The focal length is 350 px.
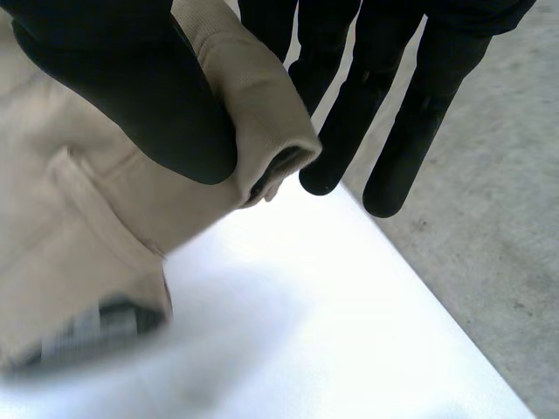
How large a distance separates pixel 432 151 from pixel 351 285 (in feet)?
0.940

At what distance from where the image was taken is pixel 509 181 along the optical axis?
55.9 centimetres

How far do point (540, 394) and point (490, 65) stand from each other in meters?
0.557

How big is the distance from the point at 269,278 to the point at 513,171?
43.2 cm

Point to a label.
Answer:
[87, 331]

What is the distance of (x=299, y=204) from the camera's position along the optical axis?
0.662 meters

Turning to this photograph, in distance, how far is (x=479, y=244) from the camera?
605 mm

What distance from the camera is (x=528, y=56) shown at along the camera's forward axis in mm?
514

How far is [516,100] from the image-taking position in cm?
53.4

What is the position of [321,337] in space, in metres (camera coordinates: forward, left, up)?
(0.523, -0.069, -0.199)

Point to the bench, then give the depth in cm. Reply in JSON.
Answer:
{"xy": [332, 331], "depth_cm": 53.5}

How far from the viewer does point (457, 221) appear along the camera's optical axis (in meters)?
0.620

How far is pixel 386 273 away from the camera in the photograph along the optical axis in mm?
646

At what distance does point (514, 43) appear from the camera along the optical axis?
0.522 metres

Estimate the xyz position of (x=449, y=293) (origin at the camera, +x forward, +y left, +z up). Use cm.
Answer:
(65.0, -32.9, -16.6)

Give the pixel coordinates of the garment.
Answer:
(253, 113)

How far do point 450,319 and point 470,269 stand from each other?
10.6 cm
